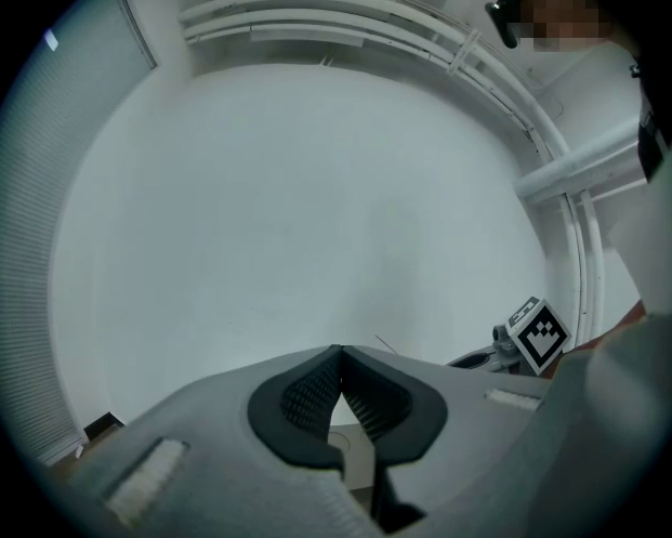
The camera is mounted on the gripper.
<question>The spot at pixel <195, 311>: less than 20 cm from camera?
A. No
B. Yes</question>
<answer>A.</answer>
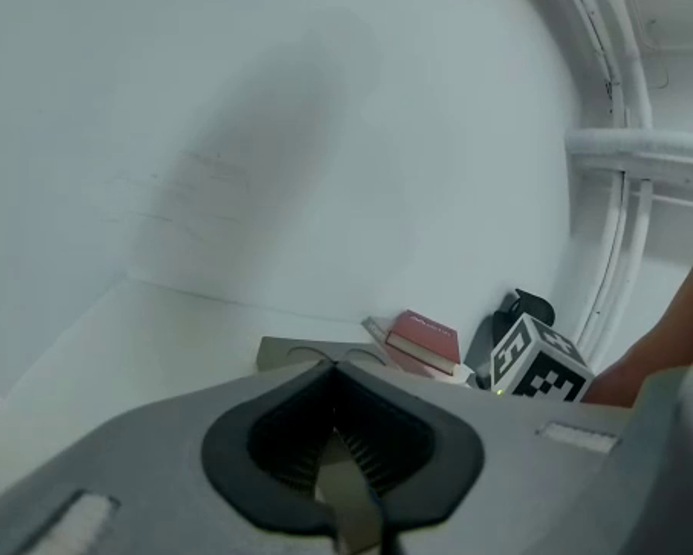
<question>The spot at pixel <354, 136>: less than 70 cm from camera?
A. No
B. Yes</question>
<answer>B.</answer>
